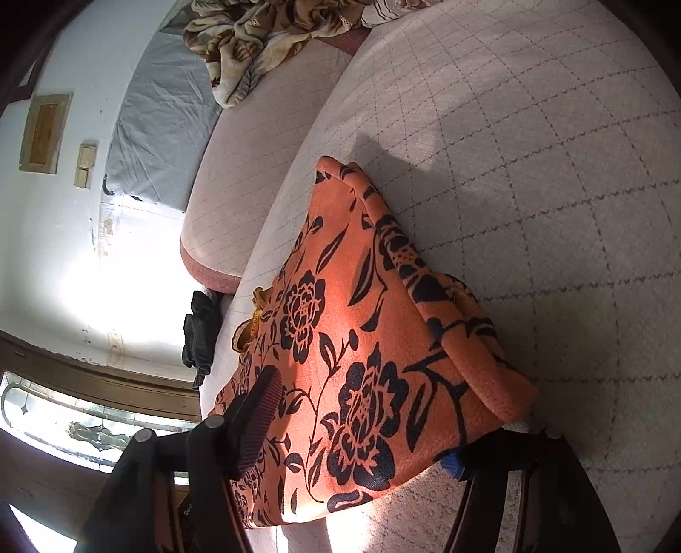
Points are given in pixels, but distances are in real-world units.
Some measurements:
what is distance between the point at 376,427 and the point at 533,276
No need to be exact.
roughly 0.09 meters
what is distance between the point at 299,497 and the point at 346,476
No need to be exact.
roughly 0.07 meters
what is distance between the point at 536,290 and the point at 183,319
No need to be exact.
roughly 1.31 meters
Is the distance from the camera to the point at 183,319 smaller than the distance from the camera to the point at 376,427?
No
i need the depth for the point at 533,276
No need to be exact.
About 0.09 meters.
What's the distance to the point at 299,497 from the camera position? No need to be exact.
The camera is 0.14 meters from the point at 299,497.
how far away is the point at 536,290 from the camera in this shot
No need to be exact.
I'd estimate 0.08 meters.
